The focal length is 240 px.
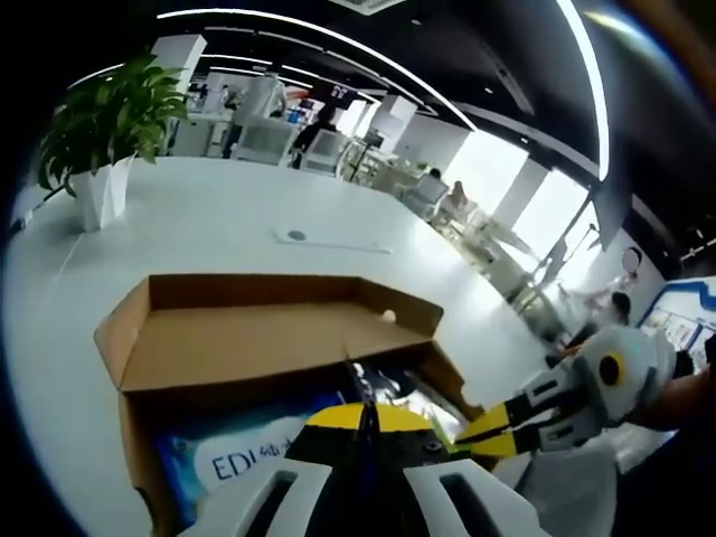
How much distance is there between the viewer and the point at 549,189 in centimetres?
303.2

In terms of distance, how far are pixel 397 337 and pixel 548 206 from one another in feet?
14.887

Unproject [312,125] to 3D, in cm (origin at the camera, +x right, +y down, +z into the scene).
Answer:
(-58.6, -170.3, 189.9)

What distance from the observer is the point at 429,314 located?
0.275 meters

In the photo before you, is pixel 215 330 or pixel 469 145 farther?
pixel 469 145

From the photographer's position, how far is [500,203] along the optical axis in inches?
149.84

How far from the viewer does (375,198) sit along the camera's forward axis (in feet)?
3.257

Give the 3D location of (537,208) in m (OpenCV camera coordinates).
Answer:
(3.008, -1.543, 3.287)

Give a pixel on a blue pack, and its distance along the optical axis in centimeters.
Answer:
(241,461), 12.5 centimeters

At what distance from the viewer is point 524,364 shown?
50.1cm

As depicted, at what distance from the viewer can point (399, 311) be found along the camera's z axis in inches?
11.99

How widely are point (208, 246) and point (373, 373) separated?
13.31 inches

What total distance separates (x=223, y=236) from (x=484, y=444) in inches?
18.76

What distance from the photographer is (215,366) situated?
13.6cm

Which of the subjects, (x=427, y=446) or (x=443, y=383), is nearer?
(x=427, y=446)

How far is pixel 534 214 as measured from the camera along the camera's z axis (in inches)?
131.88

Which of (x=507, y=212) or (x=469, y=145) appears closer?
(x=507, y=212)

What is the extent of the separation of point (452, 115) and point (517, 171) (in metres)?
2.036
